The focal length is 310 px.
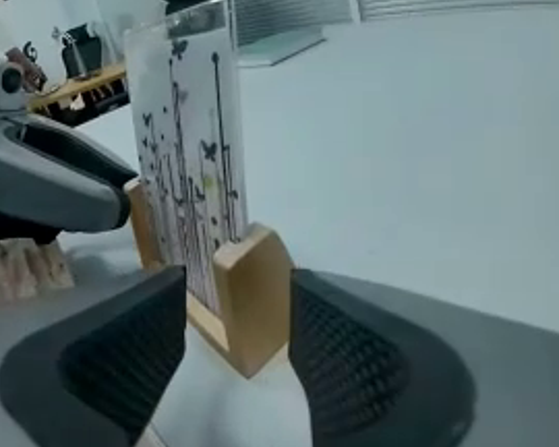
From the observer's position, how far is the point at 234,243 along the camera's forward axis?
0.132 m

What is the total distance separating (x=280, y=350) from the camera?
16.1cm

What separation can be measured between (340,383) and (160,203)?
116mm

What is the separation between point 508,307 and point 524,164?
0.426 feet

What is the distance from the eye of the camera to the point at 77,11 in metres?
2.298

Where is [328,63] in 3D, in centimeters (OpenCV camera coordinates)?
(10.1, -30.4, 54.7)

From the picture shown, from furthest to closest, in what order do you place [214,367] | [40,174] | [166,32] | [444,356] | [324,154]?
[324,154] > [214,367] > [40,174] > [166,32] > [444,356]

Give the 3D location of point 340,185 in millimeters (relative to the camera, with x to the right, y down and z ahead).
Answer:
(50, -30, 257)

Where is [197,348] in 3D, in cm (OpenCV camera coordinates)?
(-4.3, 7.0, 17.1)

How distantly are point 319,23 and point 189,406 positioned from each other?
3.949 feet

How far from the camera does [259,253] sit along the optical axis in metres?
0.133

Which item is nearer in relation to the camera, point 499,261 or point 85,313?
point 85,313

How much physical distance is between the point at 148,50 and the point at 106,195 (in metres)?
0.078

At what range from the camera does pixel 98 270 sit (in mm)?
223

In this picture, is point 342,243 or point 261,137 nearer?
point 342,243

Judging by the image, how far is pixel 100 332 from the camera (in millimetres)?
71

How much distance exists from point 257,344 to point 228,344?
0.044 feet

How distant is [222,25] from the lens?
8.4 centimetres

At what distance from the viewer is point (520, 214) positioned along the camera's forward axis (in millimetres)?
183

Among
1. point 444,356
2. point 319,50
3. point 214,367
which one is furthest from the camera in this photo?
point 319,50

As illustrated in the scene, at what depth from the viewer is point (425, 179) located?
0.235m

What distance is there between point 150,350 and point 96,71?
7.316ft

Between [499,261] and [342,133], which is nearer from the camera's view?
[499,261]
